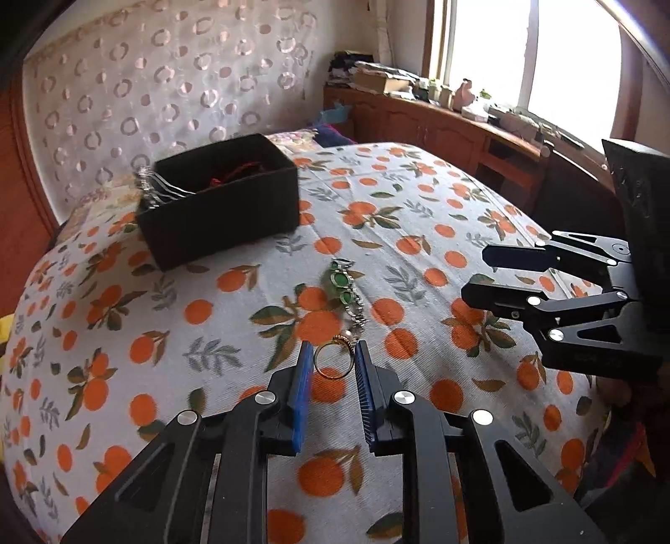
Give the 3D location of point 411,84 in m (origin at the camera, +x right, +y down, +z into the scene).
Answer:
(0.534, -1.397, 1.339)

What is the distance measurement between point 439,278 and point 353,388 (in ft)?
0.349

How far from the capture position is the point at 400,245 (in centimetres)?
20.8

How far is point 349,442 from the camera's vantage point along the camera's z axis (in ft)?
0.356

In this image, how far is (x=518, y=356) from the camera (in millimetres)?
139

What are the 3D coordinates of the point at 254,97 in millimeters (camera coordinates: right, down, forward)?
(-620, -1452, 1536)

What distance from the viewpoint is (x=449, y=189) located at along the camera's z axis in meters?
0.292

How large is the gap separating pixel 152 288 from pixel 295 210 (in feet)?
0.438

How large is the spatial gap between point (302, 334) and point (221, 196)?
110 mm

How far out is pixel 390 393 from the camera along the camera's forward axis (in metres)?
0.077

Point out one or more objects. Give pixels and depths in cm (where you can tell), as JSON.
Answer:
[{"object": "cluttered wooden cabinet", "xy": [440, 125], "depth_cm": 112.7}, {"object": "green-stone silver bracelet", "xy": [346, 288]}, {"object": "silver hair comb", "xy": [147, 183], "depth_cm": 15.5}, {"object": "orange-print bedspread", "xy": [419, 234], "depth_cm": 22.0}, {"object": "gold ring", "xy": [333, 360]}, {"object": "black open box", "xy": [222, 217], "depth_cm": 17.3}]

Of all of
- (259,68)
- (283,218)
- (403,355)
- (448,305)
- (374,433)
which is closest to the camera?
(374,433)

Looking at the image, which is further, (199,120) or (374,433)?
(199,120)

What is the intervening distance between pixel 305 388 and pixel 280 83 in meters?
2.217

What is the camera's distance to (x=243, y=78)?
138.4cm

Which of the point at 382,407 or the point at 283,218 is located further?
the point at 283,218

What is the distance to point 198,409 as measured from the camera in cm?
11.2

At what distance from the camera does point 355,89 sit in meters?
1.523
